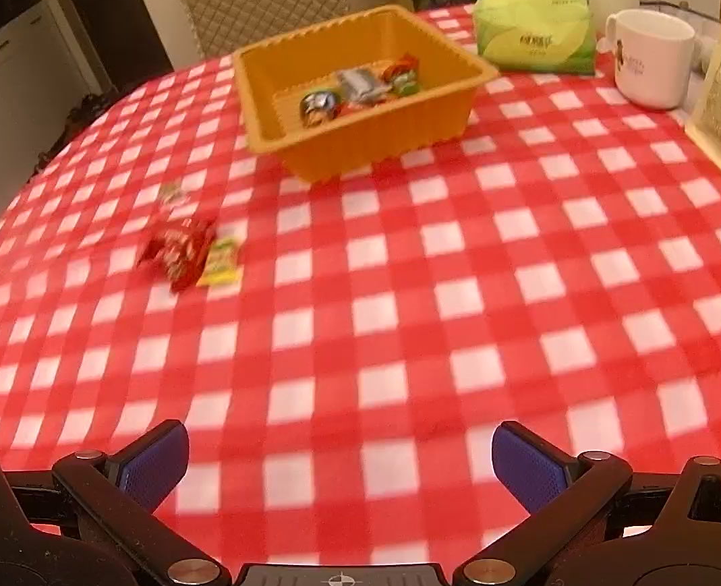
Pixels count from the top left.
Q1. Distance, the white mug seen at (648, 59) to the small brown sweet seen at (170, 190) in mm? Return JSON.
A1. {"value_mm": 486}

Q2. Could you estimate how far the white mug seen at (648, 59) is from the camera in mm? Return JSON.
A2. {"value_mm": 382}

Q3. Camera-wise, the tissue pack seen at (533, 27) or the small yellow-green packet seen at (221, 263), which is closer? Return JSON.
A3. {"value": "small yellow-green packet"}

Q4. So how far away from us is the orange tray seen at (409, 128) in this picture in mm? Return JSON.
A4. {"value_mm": 415}

Q5. The small brown sweet seen at (170, 190) vs the spot at (615, 553): how much deeper into the scene is the first in mm? Return JSON.
A5. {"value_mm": 418}

